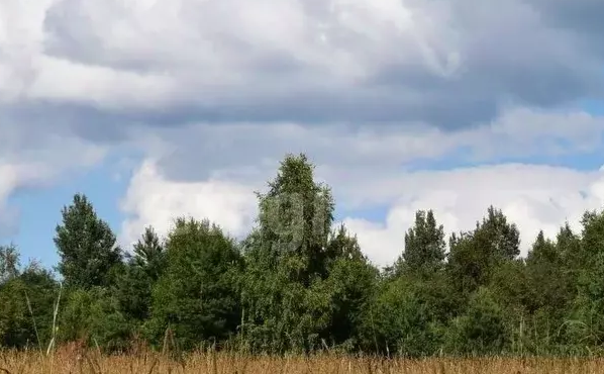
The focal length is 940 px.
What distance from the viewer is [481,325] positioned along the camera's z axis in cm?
5186

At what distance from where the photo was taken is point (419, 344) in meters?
42.9

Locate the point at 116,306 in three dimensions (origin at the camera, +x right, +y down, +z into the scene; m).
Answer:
(-11.83, 7.64, 59.36)

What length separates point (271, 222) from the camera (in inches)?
1967

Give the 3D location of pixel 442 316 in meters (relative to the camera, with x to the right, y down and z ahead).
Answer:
(11.53, 10.67, 77.94)

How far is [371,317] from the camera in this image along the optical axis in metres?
52.3

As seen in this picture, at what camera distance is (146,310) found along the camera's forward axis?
198 feet

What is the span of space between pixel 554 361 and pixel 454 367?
94 centimetres

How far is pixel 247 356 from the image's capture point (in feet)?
24.2

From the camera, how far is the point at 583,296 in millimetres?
46955

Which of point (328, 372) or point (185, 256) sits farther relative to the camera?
point (185, 256)

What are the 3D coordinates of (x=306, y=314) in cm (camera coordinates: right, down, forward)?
(22, 646, 4752)

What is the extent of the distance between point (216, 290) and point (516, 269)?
34.7m

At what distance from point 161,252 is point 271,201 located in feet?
47.5

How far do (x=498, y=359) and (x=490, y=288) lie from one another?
69.5 m

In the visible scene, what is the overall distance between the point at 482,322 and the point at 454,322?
5.34ft

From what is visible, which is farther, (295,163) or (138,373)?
(295,163)

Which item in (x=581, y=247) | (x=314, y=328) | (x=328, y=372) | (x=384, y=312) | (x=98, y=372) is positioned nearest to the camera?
(x=98, y=372)

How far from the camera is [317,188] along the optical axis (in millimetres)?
51350

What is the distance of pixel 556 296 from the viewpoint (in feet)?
235

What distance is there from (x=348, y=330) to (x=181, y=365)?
4566 cm

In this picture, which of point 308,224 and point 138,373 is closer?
point 138,373

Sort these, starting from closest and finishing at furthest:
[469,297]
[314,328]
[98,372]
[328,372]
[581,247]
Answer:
[98,372] → [328,372] → [314,328] → [581,247] → [469,297]
